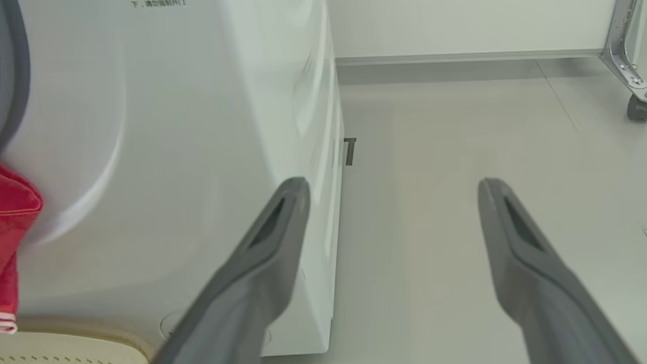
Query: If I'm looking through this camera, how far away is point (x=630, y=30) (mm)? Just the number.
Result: 813
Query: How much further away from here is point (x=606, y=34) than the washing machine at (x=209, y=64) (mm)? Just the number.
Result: 573
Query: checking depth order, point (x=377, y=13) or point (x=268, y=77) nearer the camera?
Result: point (x=268, y=77)
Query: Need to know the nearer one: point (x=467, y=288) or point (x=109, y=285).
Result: point (x=109, y=285)
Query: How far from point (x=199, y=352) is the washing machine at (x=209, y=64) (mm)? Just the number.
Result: 216
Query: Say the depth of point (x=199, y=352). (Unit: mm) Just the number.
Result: 65
